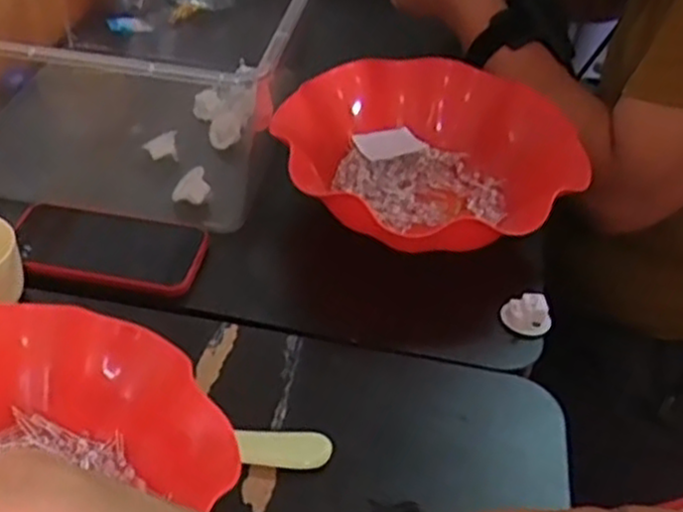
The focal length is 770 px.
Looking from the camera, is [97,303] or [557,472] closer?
[557,472]

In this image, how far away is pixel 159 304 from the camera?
51.9cm

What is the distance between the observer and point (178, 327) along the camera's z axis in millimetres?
523

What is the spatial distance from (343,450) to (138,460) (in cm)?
11.5

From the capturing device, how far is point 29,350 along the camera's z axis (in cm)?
43.1

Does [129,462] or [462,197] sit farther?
[462,197]

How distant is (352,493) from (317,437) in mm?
36

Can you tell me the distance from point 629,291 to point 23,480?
0.65m

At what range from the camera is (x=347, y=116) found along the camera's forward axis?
2.080 feet

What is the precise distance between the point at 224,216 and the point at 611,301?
0.36 meters

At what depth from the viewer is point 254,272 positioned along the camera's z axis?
0.56m

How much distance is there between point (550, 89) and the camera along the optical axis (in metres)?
0.62

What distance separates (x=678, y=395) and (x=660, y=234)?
0.15 metres

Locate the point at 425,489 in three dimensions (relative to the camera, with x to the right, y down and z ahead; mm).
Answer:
(47, 131, 433)

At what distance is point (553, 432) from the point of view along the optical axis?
1.494ft

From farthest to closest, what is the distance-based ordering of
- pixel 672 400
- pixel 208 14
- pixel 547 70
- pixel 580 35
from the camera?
pixel 580 35, pixel 208 14, pixel 672 400, pixel 547 70

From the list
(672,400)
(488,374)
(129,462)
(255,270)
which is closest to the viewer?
(129,462)

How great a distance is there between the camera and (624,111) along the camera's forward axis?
1.981 feet

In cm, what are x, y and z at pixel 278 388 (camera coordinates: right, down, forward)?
(-3.9, 8.2, 47.0)

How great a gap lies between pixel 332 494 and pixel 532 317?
0.19 meters

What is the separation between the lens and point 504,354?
1.661 feet

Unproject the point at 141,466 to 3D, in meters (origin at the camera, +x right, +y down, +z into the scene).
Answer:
(-0.105, 0.111, 0.399)

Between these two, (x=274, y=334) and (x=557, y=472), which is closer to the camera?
(x=557, y=472)
